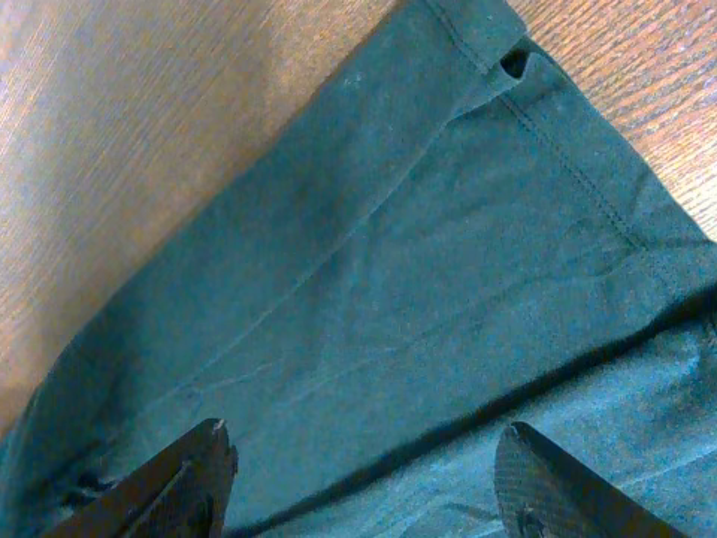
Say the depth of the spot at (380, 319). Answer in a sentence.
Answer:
The spot at (380, 319) sits 25.6 cm from the camera.
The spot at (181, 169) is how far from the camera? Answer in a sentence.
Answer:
In this image, the depth of the spot at (181, 169) is roughly 29.8 cm.
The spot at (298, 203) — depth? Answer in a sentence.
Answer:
The range from the camera to the spot at (298, 203) is 26.6 cm.
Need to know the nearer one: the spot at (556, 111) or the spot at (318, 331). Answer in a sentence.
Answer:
Looking at the spot at (556, 111) and the spot at (318, 331), what sits nearer the lens is the spot at (556, 111).
